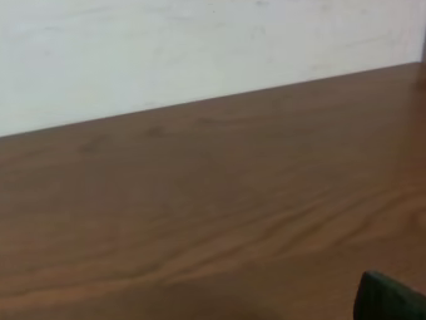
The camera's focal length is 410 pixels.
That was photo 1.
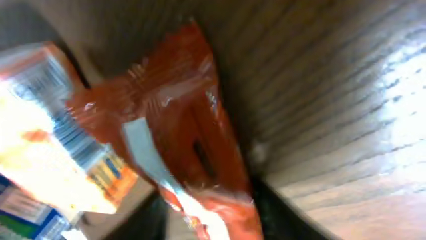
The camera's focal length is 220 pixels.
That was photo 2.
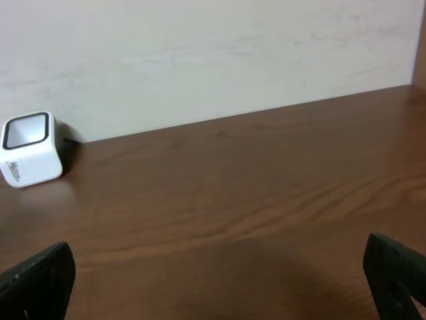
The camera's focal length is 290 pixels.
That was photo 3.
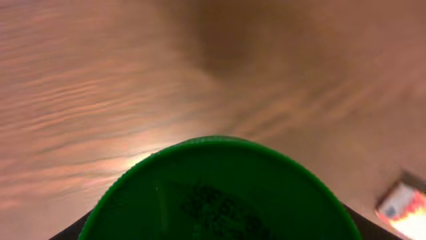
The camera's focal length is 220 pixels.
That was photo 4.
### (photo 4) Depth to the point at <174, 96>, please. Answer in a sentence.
Relative to the camera, the point at <174, 96> sits at a depth of 243 millimetres.

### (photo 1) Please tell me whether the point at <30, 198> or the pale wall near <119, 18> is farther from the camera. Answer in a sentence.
Of the point at <30, 198> and the pale wall near <119, 18>, the camera is farther from the pale wall near <119, 18>.

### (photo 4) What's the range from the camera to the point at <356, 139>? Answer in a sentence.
The point at <356, 139> lies at roughly 272 millimetres from the camera.

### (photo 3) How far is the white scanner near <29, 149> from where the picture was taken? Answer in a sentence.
From where the picture was taken, the white scanner near <29, 149> is about 448 millimetres away.

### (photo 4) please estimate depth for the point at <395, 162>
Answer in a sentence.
The depth of the point at <395, 162> is 283 millimetres.

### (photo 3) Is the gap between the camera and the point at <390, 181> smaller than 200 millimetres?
No.

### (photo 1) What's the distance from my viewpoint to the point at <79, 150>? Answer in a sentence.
The photo places the point at <79, 150> at a depth of 505 millimetres.

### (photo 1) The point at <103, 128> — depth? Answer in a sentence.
Measured from the camera, the point at <103, 128> is 551 millimetres away.

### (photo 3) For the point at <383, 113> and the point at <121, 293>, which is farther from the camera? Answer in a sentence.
Ranking the point at <383, 113> and the point at <121, 293> by depth, the farther comes out as the point at <383, 113>.

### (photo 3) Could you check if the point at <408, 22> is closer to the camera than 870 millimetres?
Yes.

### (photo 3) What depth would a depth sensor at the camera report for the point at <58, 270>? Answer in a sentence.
The photo places the point at <58, 270> at a depth of 86 millimetres.

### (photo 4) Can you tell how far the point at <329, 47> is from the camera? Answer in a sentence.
From where the picture was taken, the point at <329, 47> is about 248 millimetres away.

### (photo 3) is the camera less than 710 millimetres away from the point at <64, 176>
Yes.

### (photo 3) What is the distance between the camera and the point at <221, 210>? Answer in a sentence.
The camera sees the point at <221, 210> at a depth of 366 millimetres.

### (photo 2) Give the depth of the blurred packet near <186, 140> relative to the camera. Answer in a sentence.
The blurred packet near <186, 140> has a depth from the camera of 60 millimetres.

